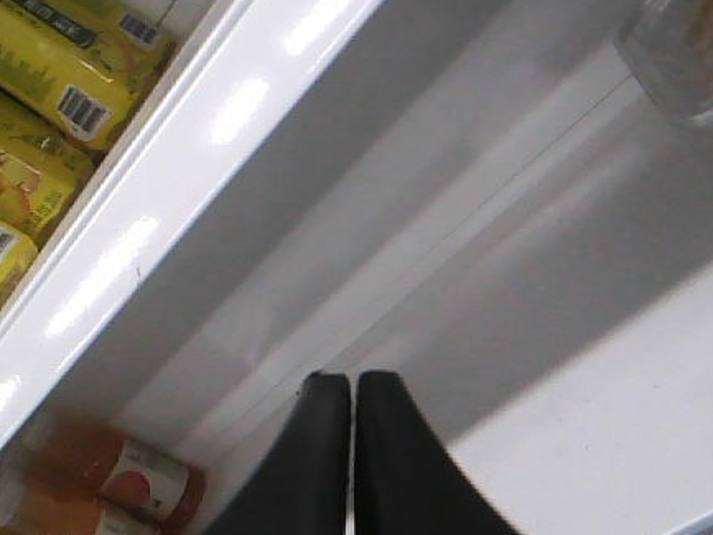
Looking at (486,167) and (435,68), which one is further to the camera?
(486,167)

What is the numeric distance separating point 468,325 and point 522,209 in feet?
0.360

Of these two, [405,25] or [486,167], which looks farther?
[486,167]

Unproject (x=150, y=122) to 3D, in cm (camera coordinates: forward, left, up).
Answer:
(27.0, 6.9, 4.9)

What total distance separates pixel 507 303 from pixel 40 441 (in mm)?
576

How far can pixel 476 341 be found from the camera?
636 millimetres

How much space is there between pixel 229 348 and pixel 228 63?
62.9 centimetres

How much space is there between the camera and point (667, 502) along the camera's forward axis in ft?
1.334

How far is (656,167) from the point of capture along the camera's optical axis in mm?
561

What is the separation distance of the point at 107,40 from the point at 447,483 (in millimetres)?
524

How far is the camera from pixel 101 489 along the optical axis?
35.21 inches

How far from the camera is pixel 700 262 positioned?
47.6 centimetres

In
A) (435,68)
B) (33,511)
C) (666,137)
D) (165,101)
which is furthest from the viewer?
(33,511)

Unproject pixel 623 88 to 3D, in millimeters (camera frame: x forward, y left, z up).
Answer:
(623, -205, 138)

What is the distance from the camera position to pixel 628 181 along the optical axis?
0.578 metres

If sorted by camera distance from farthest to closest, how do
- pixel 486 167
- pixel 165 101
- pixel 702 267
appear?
pixel 486 167 > pixel 702 267 > pixel 165 101

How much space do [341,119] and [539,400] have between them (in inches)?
10.95

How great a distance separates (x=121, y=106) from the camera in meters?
0.521

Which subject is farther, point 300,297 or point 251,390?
point 251,390

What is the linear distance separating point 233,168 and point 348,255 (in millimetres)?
494

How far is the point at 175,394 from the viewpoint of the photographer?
90.3 cm

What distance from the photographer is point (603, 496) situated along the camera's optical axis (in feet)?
1.457

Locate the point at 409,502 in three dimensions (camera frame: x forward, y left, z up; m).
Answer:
(0.083, -0.005, -0.024)
